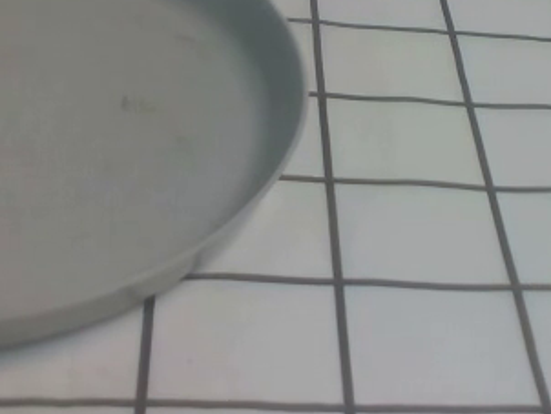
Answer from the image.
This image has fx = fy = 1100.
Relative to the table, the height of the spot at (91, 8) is 0.00 m.
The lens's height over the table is 0.21 m.
